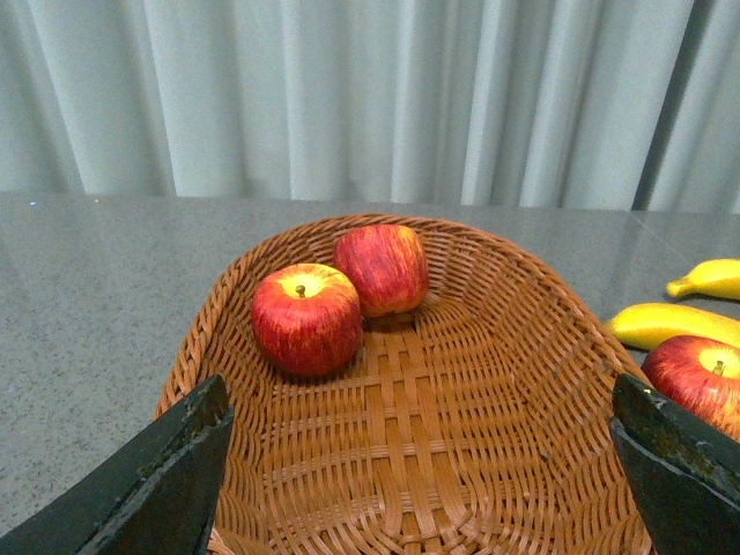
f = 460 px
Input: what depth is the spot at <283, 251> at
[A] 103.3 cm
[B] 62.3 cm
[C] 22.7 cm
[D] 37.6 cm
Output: [D]
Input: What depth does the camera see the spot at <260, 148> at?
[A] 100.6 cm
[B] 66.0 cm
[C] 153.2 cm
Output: [B]
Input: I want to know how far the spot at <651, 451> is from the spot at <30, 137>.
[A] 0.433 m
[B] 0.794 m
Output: [B]
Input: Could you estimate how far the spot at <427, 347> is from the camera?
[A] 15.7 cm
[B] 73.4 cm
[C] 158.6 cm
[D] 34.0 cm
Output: [D]
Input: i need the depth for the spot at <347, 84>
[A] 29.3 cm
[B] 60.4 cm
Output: [B]
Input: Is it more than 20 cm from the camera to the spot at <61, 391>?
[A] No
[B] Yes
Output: [B]
